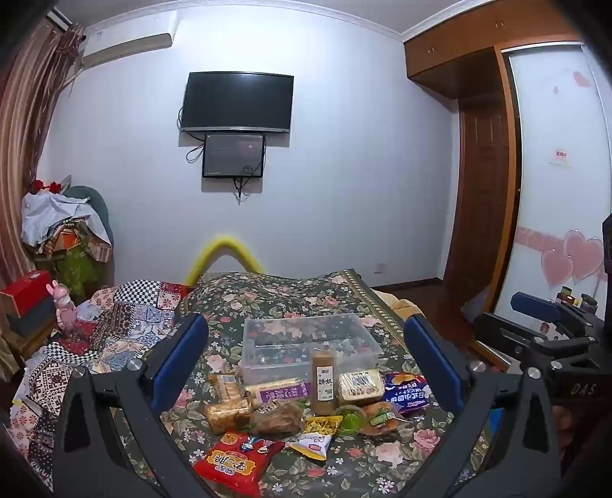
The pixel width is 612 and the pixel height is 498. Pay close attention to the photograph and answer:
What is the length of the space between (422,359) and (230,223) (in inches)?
62.17

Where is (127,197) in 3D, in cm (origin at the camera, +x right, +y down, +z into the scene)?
(-124.2, -34.4, 126.0)

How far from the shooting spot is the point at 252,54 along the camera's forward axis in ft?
4.048

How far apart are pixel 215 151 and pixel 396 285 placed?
1.928 meters

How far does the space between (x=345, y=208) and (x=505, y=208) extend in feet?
4.640

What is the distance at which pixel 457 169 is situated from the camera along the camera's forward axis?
194.4cm

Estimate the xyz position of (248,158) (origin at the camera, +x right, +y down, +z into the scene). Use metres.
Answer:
(-0.371, -0.563, 1.392)

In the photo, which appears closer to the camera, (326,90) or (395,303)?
(395,303)

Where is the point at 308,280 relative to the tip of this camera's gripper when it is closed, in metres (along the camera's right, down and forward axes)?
(0.009, 0.101, 0.830)

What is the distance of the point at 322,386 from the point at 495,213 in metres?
2.103

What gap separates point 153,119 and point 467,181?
2707 mm

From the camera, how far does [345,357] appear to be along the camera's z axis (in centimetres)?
37.8

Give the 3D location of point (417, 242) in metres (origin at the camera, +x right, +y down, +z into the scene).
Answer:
(1.063, -0.046, 2.095)

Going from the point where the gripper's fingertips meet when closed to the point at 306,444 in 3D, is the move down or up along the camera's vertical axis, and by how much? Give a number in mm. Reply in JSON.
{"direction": "down", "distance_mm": 234}

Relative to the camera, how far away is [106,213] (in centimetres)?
118.2

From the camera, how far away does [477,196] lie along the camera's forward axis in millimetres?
1732

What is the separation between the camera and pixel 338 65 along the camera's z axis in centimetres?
142.2

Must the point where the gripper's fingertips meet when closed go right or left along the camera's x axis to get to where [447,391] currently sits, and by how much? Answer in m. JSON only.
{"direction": "right", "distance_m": 0.055}

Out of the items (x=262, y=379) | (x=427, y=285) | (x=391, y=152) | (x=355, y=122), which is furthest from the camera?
(x=427, y=285)

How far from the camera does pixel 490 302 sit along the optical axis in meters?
1.084

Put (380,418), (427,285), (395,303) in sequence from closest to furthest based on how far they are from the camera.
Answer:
(380,418)
(395,303)
(427,285)

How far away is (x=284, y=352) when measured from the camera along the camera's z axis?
0.492 metres

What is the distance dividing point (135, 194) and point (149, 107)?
623 millimetres

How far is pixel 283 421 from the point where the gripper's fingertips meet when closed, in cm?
26.1

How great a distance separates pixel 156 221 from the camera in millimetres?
1373

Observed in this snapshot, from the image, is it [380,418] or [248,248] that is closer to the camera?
[380,418]

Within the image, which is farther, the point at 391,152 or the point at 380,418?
the point at 391,152
